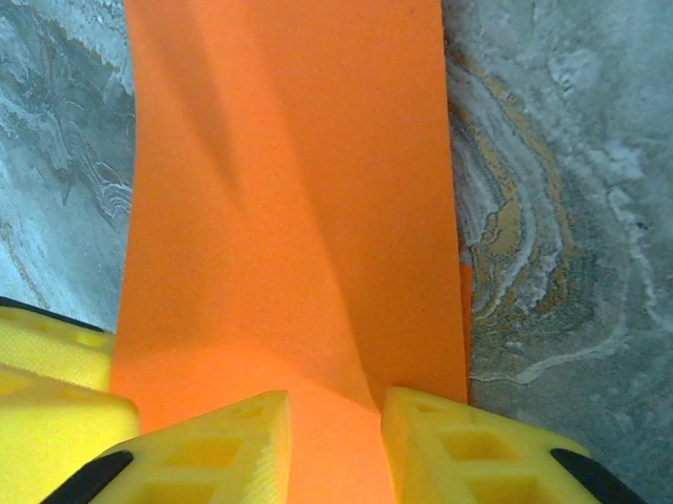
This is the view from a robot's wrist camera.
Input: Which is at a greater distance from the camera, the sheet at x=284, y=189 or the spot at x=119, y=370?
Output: The spot at x=119, y=370.
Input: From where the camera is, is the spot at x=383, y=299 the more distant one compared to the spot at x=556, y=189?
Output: Yes.
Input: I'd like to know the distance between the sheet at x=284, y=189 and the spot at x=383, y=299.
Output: Approx. 3.5 cm.
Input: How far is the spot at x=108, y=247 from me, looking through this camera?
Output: Approx. 15.6 cm.
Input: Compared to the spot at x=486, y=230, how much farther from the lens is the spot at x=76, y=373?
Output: Approx. 4.2 cm.
